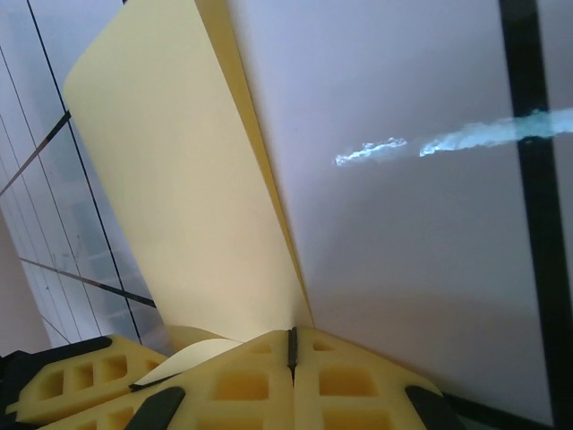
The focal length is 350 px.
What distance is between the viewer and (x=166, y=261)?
138mm

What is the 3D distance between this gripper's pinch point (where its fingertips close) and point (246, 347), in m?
0.02

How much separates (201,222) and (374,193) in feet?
0.20

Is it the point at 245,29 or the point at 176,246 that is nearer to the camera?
the point at 245,29

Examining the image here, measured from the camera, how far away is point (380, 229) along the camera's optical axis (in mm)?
67

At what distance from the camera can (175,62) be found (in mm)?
90

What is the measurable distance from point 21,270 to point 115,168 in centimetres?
60.3

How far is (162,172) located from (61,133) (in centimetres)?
12.7

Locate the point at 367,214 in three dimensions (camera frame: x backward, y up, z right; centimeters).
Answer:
(-6.8, 0.1, 1.6)

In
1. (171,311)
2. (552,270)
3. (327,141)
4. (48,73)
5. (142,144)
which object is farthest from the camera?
(48,73)

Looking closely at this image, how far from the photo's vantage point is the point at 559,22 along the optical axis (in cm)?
4.1

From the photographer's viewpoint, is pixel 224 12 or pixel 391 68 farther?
pixel 224 12

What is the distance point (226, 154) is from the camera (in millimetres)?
91

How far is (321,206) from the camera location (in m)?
0.08

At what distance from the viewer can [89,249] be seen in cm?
23.0

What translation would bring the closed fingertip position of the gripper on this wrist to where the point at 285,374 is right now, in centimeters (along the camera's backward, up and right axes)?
(2.6, 0.5, -0.2)

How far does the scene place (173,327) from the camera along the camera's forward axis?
0.512 ft

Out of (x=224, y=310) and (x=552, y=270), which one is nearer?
(x=552, y=270)

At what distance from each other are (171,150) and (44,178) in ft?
0.72

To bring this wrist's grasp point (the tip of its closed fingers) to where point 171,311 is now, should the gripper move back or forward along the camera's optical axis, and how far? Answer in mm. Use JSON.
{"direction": "forward", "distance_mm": 58}

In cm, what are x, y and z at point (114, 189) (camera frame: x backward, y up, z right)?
(-14.7, 1.2, -7.2)

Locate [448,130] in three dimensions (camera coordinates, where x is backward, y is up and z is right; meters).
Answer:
(-0.053, 0.013, 0.025)

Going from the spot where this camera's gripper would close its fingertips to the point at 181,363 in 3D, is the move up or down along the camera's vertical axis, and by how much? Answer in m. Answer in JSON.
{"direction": "down", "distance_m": 0.021}

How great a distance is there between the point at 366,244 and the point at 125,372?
132 mm

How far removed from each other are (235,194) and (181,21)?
43mm

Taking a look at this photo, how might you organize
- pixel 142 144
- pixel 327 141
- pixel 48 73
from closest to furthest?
pixel 327 141 < pixel 142 144 < pixel 48 73

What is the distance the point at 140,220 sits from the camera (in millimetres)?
141
